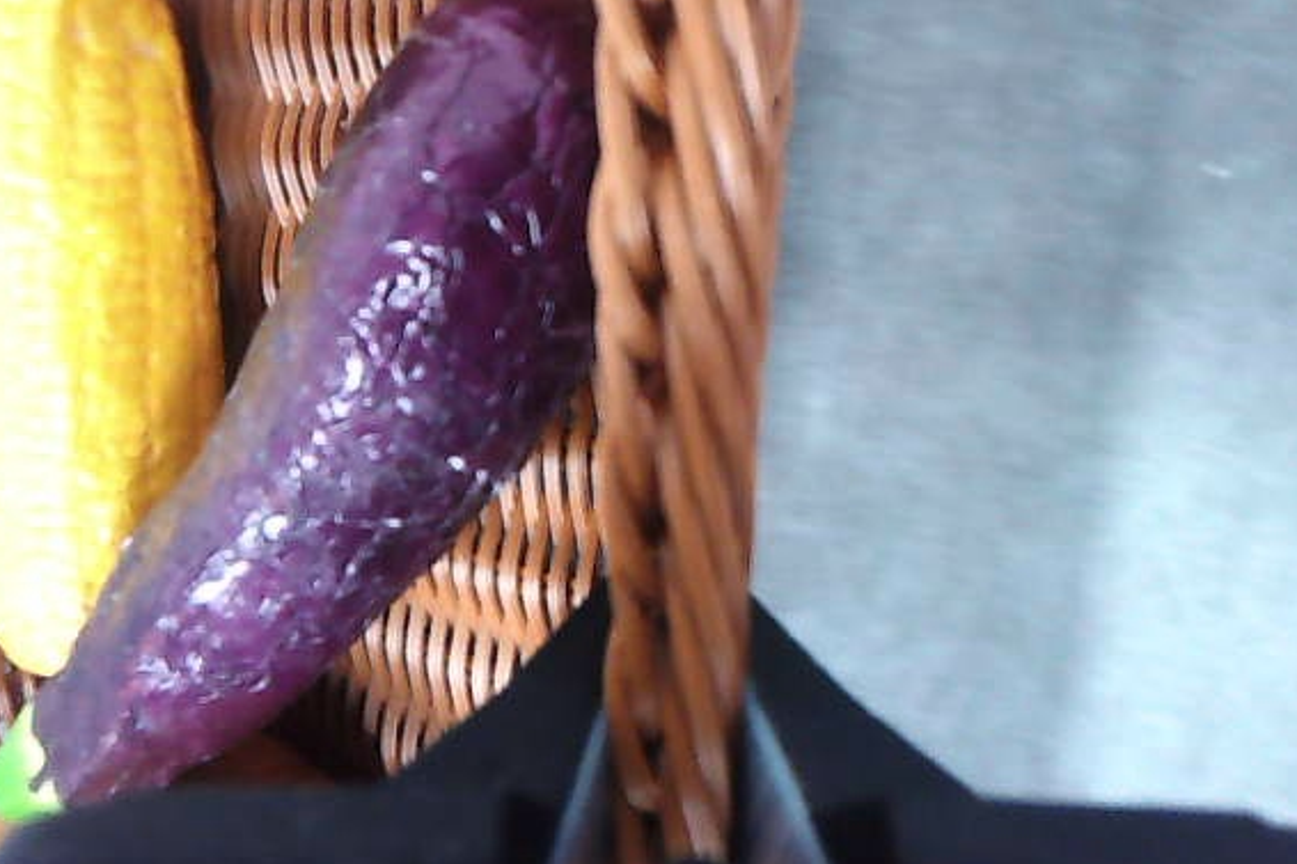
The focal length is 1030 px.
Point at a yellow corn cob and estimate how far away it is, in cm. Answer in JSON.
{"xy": [85, 363], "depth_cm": 16.8}
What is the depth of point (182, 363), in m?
0.179
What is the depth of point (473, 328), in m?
0.115
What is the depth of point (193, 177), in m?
0.183
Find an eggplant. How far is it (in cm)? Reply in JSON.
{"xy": [422, 342], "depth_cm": 11.4}
